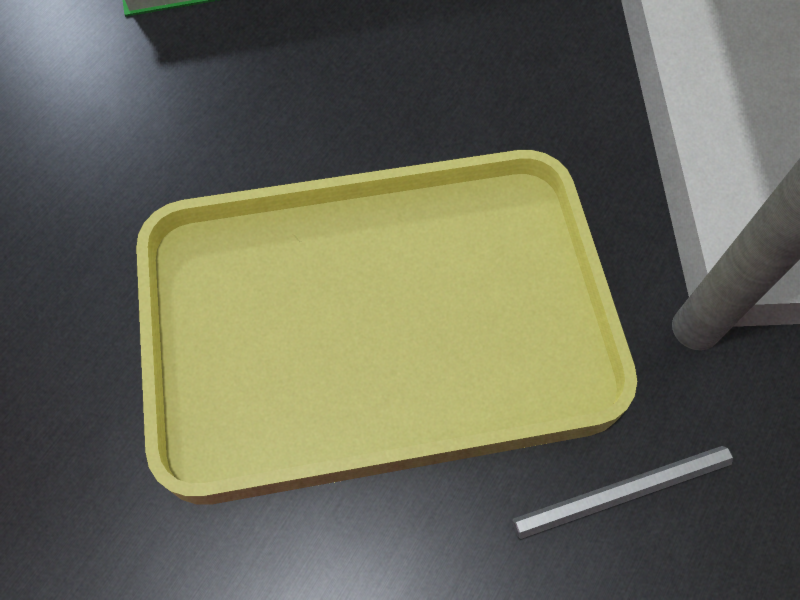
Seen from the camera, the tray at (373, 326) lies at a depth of 23.6 cm.
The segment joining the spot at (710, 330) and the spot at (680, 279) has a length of 2.8 cm.
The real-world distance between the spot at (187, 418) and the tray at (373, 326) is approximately 6.1 cm.
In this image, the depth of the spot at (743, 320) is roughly 23.6 cm.
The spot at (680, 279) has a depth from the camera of 24.7 cm.
